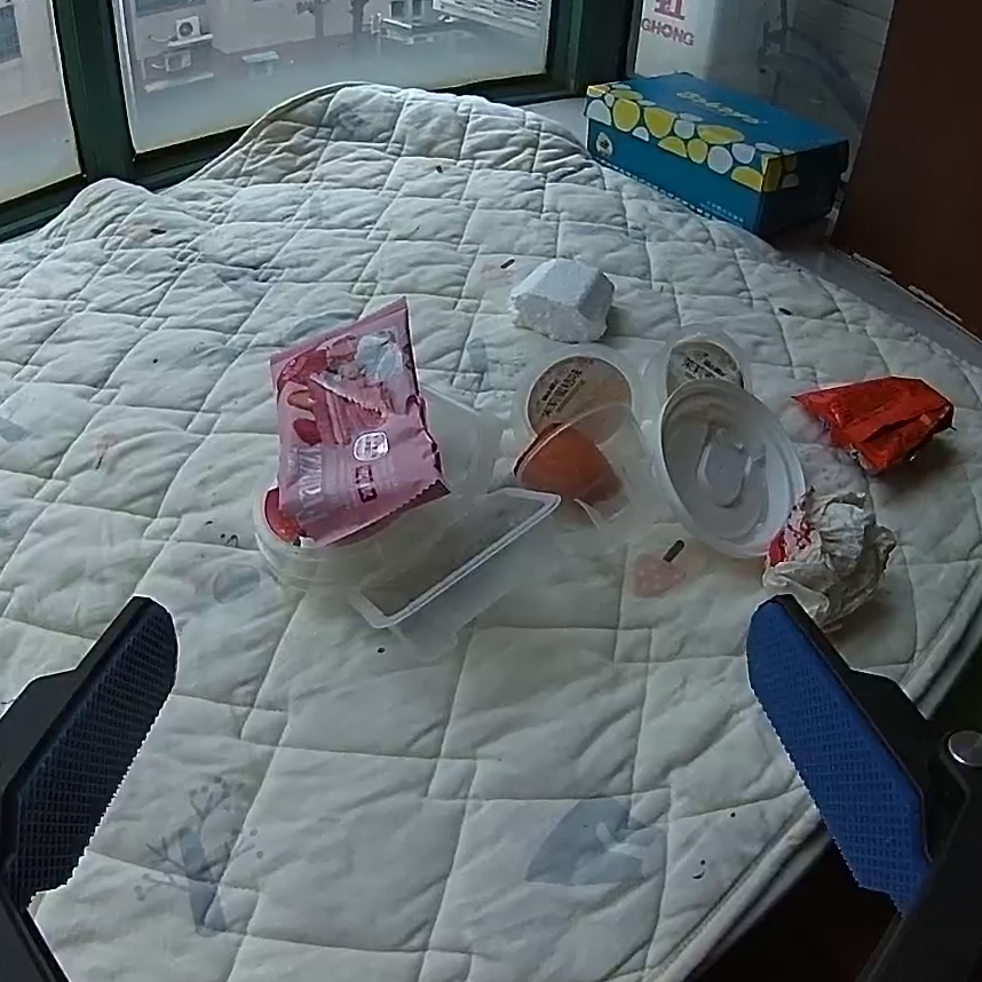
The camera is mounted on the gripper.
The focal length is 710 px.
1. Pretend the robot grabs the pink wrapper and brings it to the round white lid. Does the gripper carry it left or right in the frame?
right
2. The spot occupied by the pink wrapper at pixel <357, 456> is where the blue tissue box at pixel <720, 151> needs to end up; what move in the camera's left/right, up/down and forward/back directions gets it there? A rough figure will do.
left: 269 mm / down: 239 mm / back: 249 mm
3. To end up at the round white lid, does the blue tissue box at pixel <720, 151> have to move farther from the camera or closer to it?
closer
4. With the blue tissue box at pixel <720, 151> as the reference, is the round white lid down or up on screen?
down
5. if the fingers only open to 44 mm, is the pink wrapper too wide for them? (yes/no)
yes
